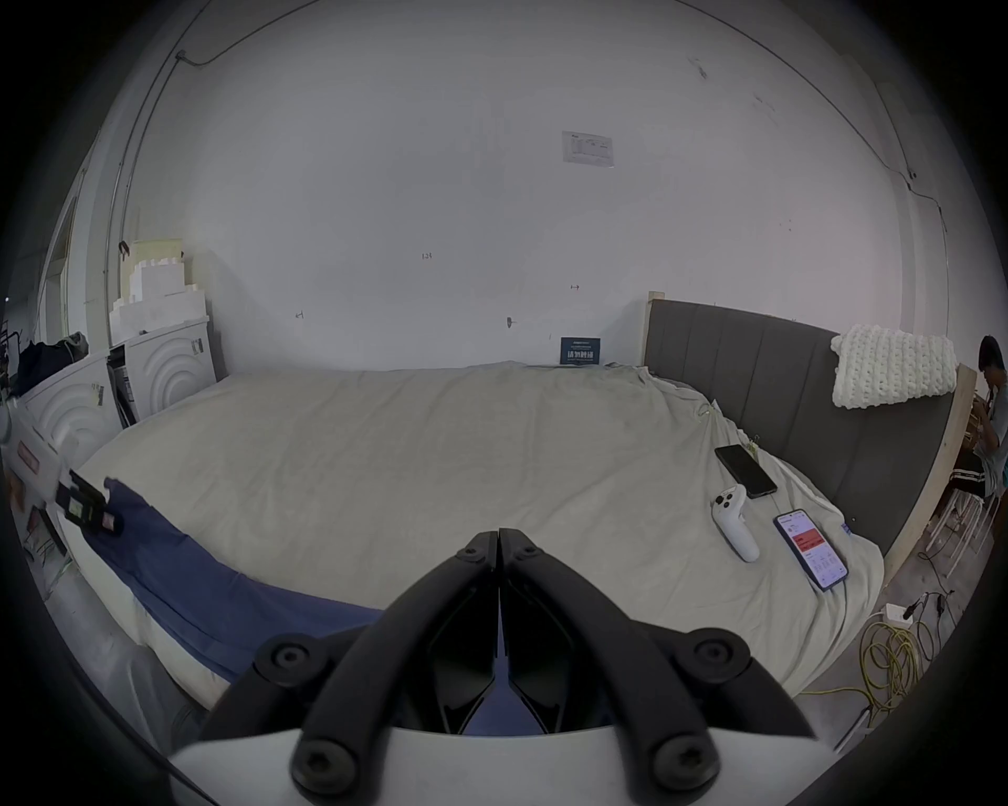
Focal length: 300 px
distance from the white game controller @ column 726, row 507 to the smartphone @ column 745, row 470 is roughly 16 centimeters
